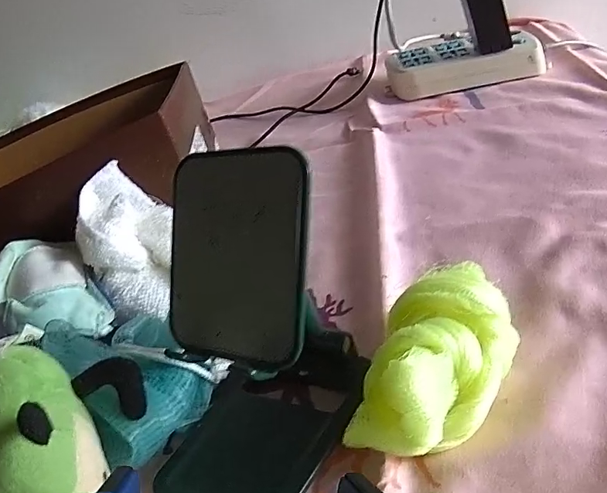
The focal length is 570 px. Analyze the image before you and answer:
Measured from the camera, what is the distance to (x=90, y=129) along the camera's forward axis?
553 millimetres

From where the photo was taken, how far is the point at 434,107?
0.546 metres

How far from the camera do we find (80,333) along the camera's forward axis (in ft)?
0.967

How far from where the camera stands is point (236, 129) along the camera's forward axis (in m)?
0.660

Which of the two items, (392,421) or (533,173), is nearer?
(392,421)

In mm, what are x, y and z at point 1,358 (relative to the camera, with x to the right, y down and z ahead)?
(-128, 44, 217)

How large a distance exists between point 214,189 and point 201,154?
0.017 m

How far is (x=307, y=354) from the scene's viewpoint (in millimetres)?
281

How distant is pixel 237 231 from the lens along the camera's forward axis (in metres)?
0.225

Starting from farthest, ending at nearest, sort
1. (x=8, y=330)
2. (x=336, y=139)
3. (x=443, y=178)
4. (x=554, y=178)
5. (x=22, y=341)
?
(x=336, y=139) > (x=443, y=178) > (x=554, y=178) > (x=8, y=330) > (x=22, y=341)

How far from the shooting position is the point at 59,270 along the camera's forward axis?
0.323 m

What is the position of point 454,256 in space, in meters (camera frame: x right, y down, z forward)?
(0.089, 0.004, 0.335)

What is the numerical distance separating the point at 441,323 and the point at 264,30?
0.643m

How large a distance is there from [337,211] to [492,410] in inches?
8.70

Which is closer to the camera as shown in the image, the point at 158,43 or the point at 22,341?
the point at 22,341

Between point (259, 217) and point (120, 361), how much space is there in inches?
3.37

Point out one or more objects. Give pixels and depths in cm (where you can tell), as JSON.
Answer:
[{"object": "open brown box", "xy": [28, 185], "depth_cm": 35.9}, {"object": "dark green phone stand", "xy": [245, 331], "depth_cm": 22.2}, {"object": "neon yellow yarn knot", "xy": [438, 370], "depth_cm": 20.8}, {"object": "white power strip", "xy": [469, 61], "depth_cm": 55.5}, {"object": "green plush frog", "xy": [21, 432]}]

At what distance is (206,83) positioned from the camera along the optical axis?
0.799m
